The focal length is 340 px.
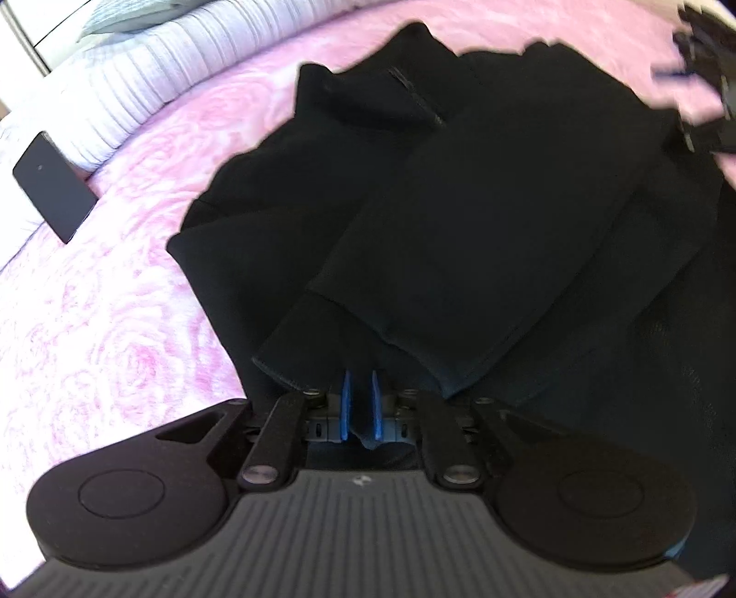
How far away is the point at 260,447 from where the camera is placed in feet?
0.234

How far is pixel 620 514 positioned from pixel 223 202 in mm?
238

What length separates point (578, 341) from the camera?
145 millimetres

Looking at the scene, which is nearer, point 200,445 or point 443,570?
point 443,570

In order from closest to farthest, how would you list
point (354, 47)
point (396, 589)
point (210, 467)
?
point (396, 589)
point (210, 467)
point (354, 47)

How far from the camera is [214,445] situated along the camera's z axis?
69 millimetres

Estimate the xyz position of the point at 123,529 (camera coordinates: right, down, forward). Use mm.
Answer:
(-42, 39, 37)

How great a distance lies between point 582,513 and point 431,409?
0.055m

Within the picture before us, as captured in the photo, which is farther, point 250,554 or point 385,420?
point 385,420

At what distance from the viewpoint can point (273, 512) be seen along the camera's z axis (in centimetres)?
5.0

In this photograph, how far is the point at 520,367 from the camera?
5.77 inches

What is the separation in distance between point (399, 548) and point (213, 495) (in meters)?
0.035

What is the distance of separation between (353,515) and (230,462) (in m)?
0.038

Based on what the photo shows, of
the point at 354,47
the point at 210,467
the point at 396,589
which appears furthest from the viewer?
the point at 354,47

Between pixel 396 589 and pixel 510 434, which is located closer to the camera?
pixel 396 589

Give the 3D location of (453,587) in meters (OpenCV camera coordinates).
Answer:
(0.012, 0.040, 0.035)

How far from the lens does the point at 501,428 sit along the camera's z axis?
0.257 ft

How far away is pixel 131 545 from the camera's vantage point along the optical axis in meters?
0.035

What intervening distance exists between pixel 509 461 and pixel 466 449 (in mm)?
11

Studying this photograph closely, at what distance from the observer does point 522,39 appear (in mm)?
231

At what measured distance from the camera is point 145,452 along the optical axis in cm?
6.0

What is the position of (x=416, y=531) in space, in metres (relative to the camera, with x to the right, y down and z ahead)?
(0.008, 0.038, 0.047)
